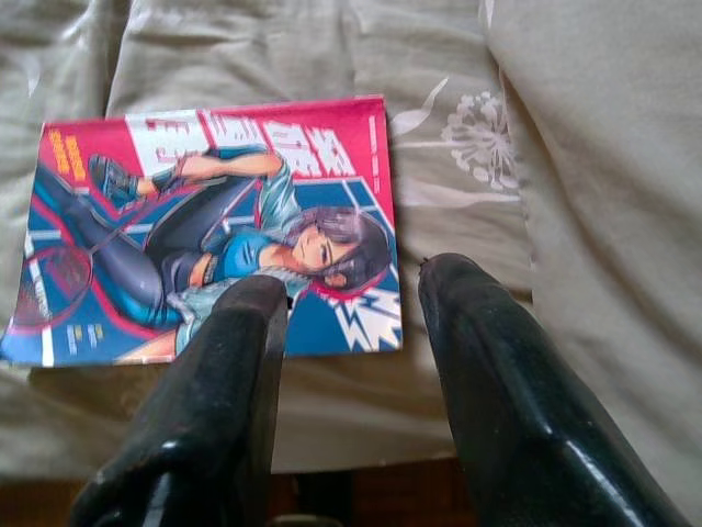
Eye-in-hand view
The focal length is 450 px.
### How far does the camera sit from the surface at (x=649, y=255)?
around 17.2 cm

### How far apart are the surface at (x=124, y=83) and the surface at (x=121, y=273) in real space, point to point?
around 12.1 cm

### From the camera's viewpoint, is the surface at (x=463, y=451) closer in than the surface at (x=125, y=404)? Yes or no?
yes

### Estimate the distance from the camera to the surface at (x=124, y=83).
around 26.8 cm

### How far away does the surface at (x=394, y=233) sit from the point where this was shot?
around 23.3 cm

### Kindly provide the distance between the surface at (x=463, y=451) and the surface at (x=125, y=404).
around 23.4 cm

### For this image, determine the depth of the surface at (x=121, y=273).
around 23.6 cm

